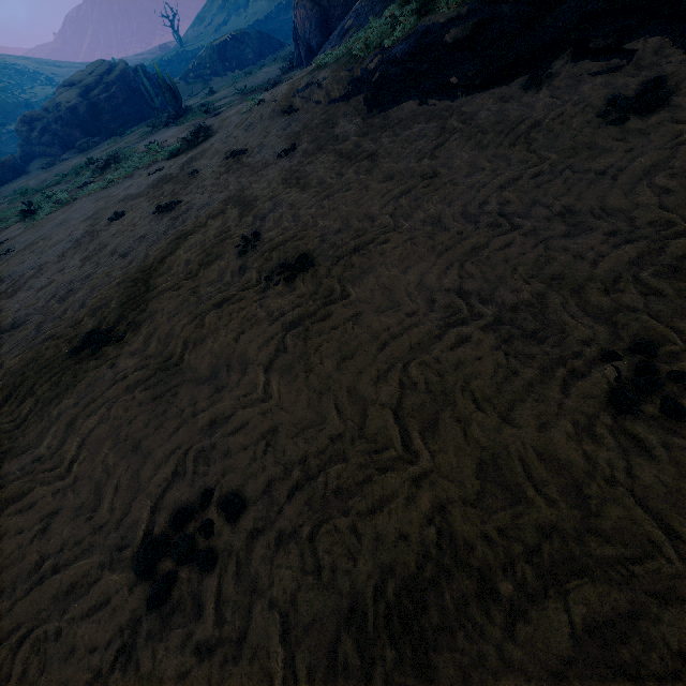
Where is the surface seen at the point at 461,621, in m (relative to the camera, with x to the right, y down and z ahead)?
(0.57, 1.35, 1.66)

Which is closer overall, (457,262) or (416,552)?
(416,552)

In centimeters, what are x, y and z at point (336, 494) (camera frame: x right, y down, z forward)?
(-5, 101, 229)

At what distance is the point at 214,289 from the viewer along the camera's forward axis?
4.77 metres

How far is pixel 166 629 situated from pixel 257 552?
647mm

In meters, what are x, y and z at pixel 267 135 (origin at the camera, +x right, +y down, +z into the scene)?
(-2.15, -5.90, 9.75)

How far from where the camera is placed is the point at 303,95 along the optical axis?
10172 millimetres

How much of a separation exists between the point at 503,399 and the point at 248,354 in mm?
2430

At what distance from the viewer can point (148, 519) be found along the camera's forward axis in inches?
101

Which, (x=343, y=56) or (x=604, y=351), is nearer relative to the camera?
(x=604, y=351)

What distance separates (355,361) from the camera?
304 cm

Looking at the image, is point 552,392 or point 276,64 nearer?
point 552,392

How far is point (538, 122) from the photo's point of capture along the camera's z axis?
16.1ft

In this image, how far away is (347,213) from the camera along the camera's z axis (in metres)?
5.16

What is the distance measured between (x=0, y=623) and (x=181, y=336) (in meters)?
2.74

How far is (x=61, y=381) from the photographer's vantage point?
434cm

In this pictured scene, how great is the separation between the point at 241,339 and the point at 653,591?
11.7 feet

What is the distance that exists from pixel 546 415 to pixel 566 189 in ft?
9.66

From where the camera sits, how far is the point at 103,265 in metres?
6.93

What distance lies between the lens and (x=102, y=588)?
227 cm

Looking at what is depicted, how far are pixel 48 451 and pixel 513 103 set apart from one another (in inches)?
307

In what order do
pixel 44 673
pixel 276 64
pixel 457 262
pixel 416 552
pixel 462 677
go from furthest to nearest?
pixel 276 64, pixel 457 262, pixel 44 673, pixel 416 552, pixel 462 677

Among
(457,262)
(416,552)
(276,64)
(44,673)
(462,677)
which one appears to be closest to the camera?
(462,677)
